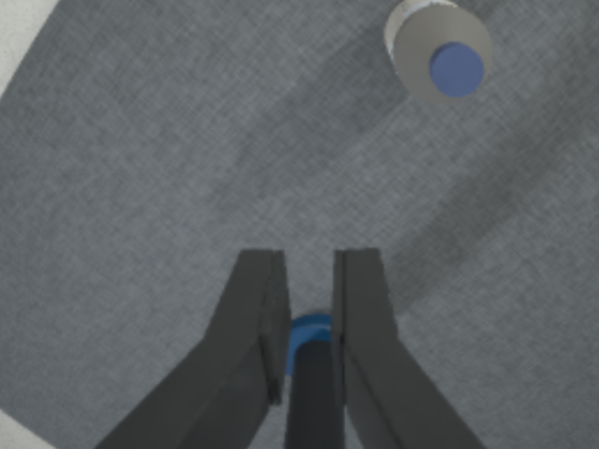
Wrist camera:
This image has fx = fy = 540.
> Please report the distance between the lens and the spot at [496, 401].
60.4cm
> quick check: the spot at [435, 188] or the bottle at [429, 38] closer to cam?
The bottle at [429, 38]
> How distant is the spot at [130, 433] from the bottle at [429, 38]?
28.0cm
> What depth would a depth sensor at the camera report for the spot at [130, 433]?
7.3cm
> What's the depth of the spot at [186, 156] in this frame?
47.6cm
